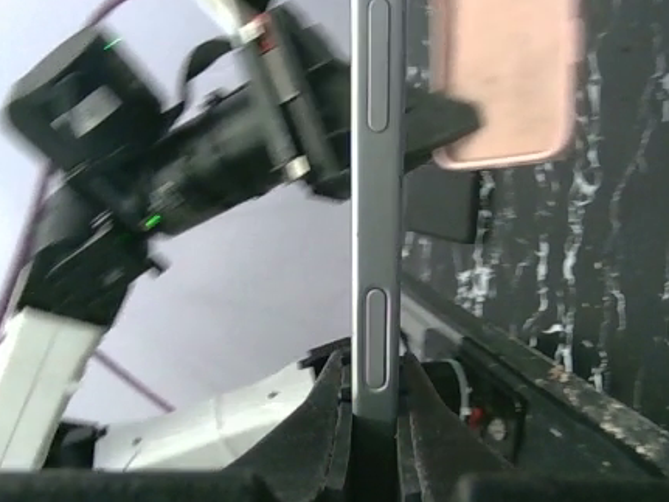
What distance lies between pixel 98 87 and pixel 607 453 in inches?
14.77

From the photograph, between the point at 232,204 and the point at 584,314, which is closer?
the point at 232,204

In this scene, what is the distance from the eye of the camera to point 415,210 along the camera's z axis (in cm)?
69.7

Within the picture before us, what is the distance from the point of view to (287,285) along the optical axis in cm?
82.1

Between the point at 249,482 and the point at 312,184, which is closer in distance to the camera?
the point at 249,482

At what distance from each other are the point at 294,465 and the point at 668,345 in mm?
318

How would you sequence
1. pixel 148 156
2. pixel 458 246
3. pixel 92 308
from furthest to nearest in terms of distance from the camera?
1. pixel 458 246
2. pixel 92 308
3. pixel 148 156

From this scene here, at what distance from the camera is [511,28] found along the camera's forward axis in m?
0.307

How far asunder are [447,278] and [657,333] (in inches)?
11.31

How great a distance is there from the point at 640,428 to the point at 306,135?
262 millimetres

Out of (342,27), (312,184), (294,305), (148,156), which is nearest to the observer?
(312,184)

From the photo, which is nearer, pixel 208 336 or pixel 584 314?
pixel 584 314

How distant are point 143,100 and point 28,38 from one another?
1.474ft

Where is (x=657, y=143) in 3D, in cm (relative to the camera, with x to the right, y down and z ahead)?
(18.8, -6.3, 34.2)

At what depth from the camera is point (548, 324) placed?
1.456 feet

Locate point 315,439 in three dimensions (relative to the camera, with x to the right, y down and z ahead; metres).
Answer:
(-0.003, 0.028, 0.090)

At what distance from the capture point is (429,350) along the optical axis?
2.140 ft

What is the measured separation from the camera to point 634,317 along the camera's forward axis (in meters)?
0.357

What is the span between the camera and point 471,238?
0.562 meters

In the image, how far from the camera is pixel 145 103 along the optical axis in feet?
1.109

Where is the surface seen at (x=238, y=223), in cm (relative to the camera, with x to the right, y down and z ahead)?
(-12.1, -3.4, 78.8)

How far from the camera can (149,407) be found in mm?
818

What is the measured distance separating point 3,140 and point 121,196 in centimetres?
43.0
